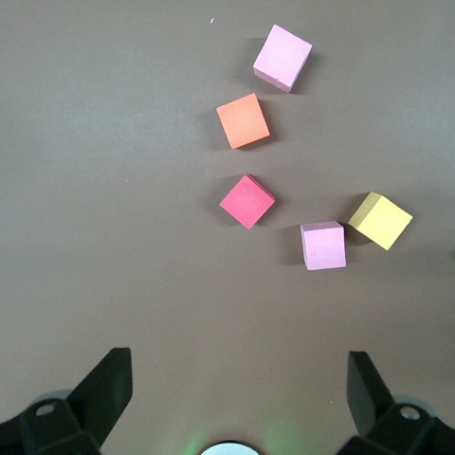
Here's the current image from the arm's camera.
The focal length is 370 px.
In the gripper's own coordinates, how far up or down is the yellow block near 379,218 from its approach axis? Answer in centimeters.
Up: 4.7 cm.
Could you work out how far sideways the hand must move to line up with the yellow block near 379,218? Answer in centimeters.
Right: 18.5 cm.
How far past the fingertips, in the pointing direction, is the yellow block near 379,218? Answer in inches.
Roughly 15.6 in.
